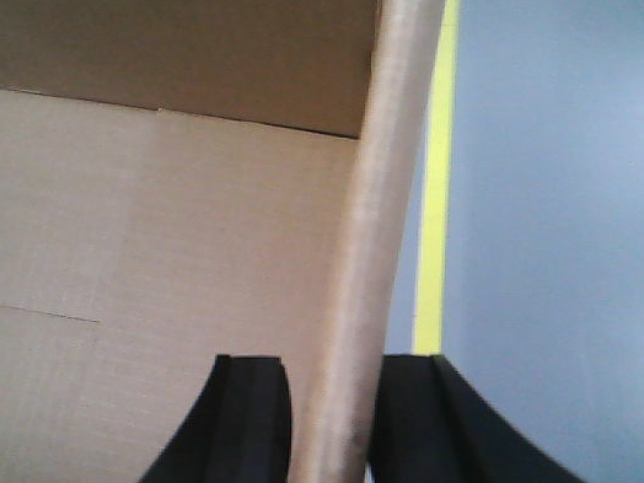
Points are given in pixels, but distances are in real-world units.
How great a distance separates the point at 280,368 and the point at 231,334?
20.7cm

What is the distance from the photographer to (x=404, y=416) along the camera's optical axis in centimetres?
9.4

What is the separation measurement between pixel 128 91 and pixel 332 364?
27.7 centimetres

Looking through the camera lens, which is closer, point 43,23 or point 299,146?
point 43,23

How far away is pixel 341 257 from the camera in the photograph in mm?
103

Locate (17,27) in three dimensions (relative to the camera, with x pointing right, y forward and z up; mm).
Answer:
(-140, 281, 99)

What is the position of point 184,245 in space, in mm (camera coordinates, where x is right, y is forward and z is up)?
(-73, 324, -2)

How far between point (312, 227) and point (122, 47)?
0.419 feet

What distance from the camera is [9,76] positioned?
0.338 m

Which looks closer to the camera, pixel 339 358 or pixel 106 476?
pixel 339 358

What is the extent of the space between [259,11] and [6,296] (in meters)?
0.206

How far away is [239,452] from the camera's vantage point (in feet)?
0.277

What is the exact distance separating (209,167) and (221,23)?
9.8 cm

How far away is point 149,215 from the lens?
33.0 cm

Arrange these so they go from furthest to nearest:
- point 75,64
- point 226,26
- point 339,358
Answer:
point 75,64 → point 226,26 → point 339,358

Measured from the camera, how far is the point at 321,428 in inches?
3.72

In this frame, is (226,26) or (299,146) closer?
(226,26)

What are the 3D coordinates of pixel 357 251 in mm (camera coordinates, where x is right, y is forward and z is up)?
(6, 101, -2)

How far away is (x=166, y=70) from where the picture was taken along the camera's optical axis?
0.984ft

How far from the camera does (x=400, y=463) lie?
0.085m

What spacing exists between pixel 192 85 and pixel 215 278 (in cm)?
10.0

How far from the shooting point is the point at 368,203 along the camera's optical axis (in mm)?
102

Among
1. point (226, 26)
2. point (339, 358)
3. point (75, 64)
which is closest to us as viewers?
point (339, 358)
